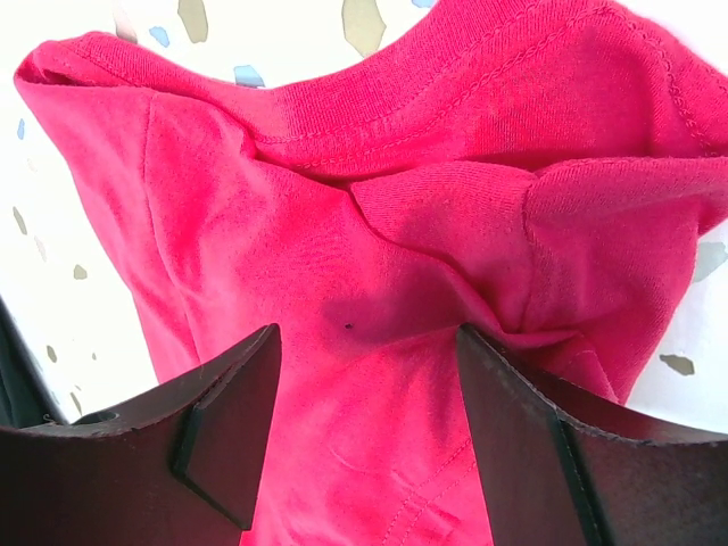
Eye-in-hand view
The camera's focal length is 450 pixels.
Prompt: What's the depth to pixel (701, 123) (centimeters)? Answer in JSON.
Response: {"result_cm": 9.8}

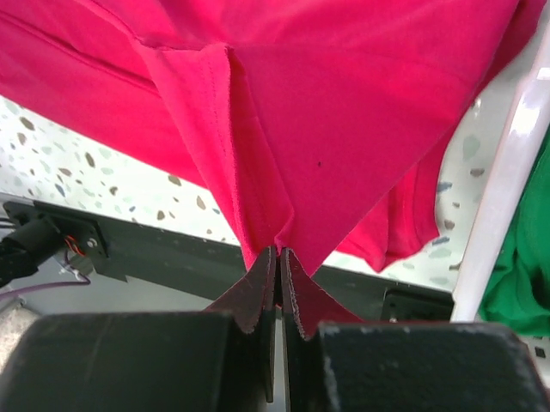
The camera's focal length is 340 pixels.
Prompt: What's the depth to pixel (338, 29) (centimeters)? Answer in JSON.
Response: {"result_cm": 24.8}

